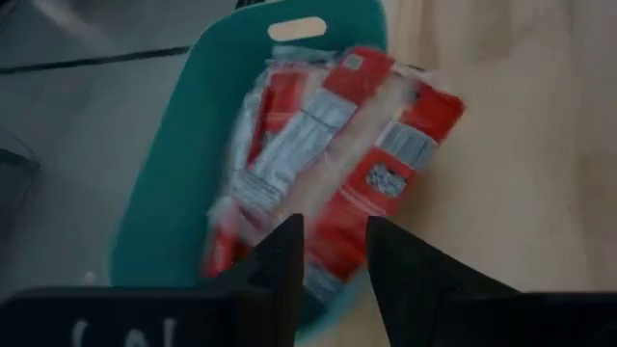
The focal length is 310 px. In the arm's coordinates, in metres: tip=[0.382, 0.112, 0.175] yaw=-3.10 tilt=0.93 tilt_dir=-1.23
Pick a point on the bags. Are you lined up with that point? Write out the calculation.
Bags: at (328, 153)
Going straight down, the gripper lands at: (405, 302)
Error right in the image ≈ -0.027 m
Error up in the image ≈ 0.086 m
Image right, in the arm's axes = (cos(yaw), sin(yaw)) = (cos(-3.10), sin(-3.10)) = (-0.999, -0.042)
Image up, in the arm's axes = (-sin(yaw), cos(yaw)) = (0.042, -0.999)
Move = error right × image right + error up × image up = -0.027 × (-0.999, -0.042) + 0.086 × (0.042, -0.999) = (0.031, -0.085) m
Goal = tip + move = (0.382, 0.112) + (0.031, -0.085) = (0.413, 0.027) m
Distance to move = √(0.031² + (-0.085)²) = 0.090 m
Lined up (within 0.02 m)? 0.090 ≥ 0.02, so no
